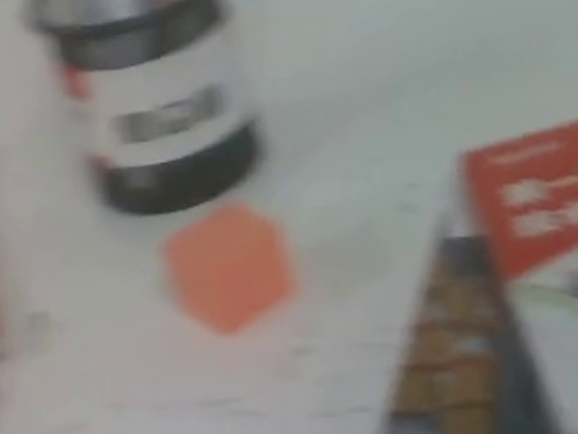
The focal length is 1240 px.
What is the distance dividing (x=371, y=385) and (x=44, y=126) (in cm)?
30.3

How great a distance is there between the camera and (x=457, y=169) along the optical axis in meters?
0.522

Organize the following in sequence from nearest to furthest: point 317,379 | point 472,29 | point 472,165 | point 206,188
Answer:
1. point 317,379
2. point 472,165
3. point 206,188
4. point 472,29

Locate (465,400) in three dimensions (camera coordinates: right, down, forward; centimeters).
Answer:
(6.1, 6.4, 42.9)

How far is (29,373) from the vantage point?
19.95 inches

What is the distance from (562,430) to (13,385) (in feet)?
0.739

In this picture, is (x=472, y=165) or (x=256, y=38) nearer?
(x=472, y=165)

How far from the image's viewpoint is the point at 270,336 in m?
0.488

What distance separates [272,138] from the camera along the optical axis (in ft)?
2.025

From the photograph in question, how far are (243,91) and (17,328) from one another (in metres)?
0.147

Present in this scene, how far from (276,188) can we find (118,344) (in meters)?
0.113

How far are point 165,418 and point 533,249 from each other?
0.150m

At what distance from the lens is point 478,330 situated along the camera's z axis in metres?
0.457

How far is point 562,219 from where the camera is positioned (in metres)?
0.472

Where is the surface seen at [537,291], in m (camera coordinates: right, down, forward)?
(0.090, 0.027, 0.443)

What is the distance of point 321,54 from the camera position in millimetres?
680

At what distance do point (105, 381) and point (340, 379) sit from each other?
0.095m

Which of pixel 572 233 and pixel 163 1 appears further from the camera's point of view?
pixel 163 1

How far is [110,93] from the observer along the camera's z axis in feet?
1.783

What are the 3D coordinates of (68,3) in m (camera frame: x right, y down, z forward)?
(-0.098, -0.096, 0.565)

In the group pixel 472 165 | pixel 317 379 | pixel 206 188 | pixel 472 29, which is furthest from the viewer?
pixel 472 29

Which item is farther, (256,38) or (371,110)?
(256,38)

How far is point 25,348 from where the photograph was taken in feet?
1.713
